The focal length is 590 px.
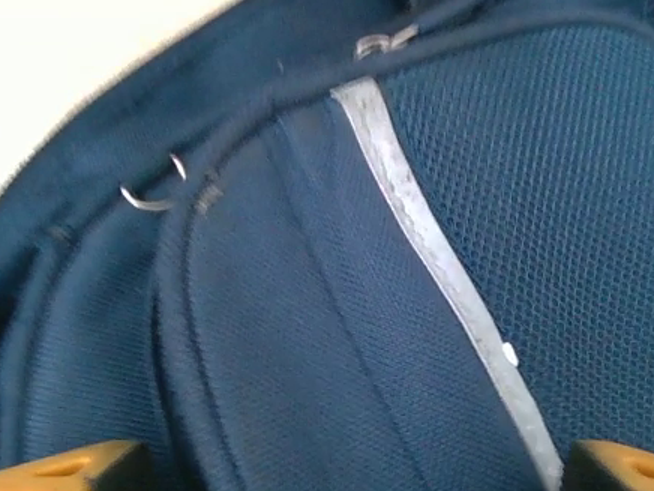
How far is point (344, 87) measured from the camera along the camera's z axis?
111mm

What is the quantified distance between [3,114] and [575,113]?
0.187 metres

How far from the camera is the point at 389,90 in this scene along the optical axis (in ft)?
0.361

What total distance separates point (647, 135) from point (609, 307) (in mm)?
36

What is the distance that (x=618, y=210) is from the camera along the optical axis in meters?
0.110

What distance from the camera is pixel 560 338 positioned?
10.4 centimetres

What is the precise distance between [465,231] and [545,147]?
0.024 m

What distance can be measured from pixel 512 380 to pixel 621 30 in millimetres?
76

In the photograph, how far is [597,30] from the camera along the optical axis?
117 millimetres

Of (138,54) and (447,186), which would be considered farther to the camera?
(138,54)

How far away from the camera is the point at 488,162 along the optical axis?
4.27 inches

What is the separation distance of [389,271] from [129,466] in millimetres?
52

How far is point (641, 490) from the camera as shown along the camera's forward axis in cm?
7.0

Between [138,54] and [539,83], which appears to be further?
[138,54]

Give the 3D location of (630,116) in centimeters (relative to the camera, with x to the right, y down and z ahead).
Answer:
(6.1, -2.6, 11.4)

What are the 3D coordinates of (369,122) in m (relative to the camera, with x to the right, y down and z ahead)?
(0.008, -0.023, 0.109)

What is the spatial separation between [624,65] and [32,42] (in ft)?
0.638

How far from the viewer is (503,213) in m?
0.107

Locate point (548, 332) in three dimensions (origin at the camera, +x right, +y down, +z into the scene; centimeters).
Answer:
(4.0, 1.6, 10.4)

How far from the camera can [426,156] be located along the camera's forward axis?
0.354 feet
